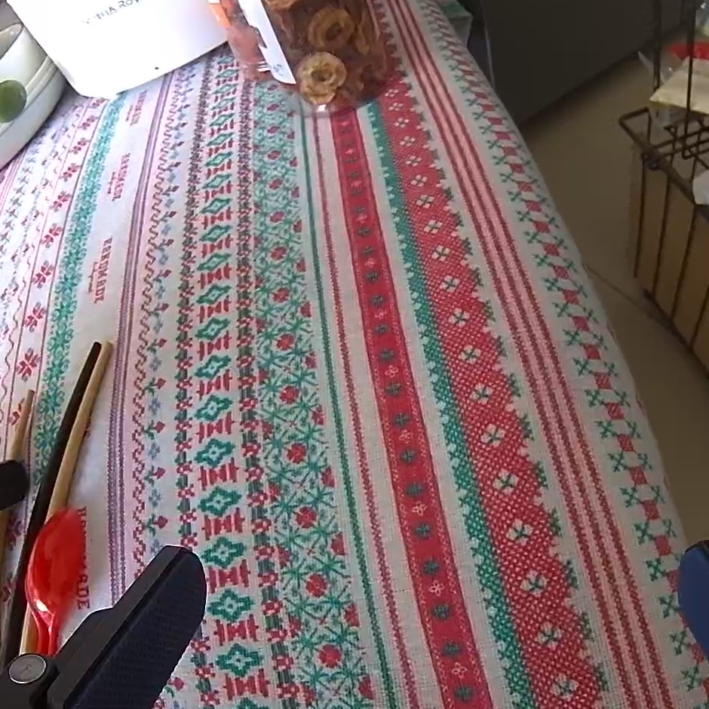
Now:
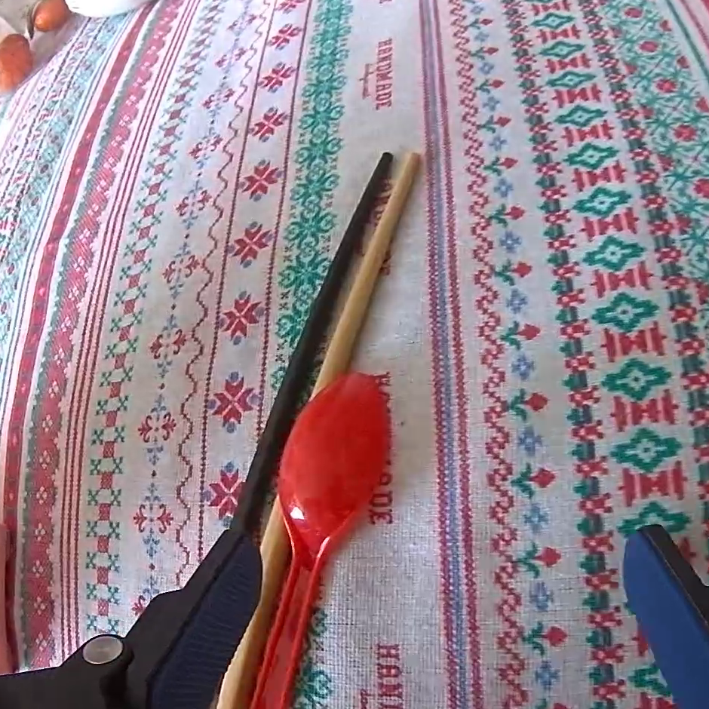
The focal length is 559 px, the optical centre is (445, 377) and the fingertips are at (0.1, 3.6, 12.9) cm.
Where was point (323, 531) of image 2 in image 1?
[53, 615]
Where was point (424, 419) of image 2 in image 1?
[103, 537]
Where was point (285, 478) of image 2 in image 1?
[32, 578]
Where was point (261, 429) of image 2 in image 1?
[23, 547]
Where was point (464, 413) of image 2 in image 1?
[123, 532]
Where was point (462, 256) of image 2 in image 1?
[126, 420]
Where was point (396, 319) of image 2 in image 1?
[90, 469]
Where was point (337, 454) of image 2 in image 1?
[58, 562]
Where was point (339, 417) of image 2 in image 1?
[60, 537]
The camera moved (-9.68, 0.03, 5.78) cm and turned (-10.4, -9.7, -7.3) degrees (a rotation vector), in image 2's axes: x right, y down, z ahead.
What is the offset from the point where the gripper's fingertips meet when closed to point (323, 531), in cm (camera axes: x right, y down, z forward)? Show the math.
In image 1: (53, 615)
Lens distortion: too large to triangulate
Depth ≈ 13.6 cm
Right of the camera ≈ -3.1 cm
Down from the camera ≈ 3.9 cm
From the fingertips = (right, down, depth) − fingertips = (-3.1, 3.9, 13.6) − (0.1, 3.6, 12.9) = (-3.2, 0.3, 0.7) cm
Would closing now pinch that exact spot? maybe
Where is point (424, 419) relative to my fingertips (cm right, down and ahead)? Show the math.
In image 1: (103, 537)
Lens distortion: too large to triangulate
Depth ≈ 14.6 cm
Right of the camera = (x − centre x) × depth ÷ focal length = (424 − 445) × 14.6 ÷ 559 = -0.5 cm
Down from the camera = (y − centre y) × depth ÷ focal length = (419 − 377) × 14.6 ÷ 559 = 1.1 cm
From the fingertips = (right, down, depth) − fingertips = (-0.5, 1.1, 14.6) − (0.1, 3.6, 12.9) = (-0.6, -2.5, 1.7) cm
Would closing now pinch that exact spot? no
